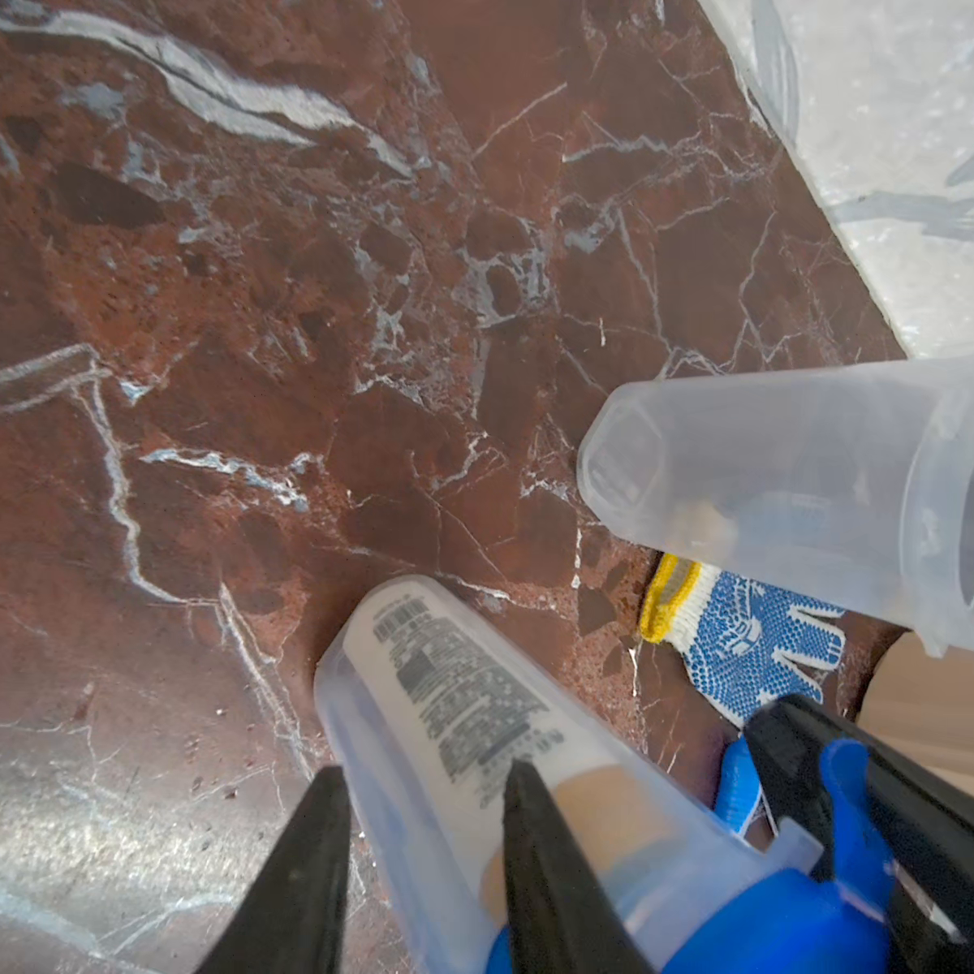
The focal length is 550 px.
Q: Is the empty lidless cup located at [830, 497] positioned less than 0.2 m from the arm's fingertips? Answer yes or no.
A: Yes
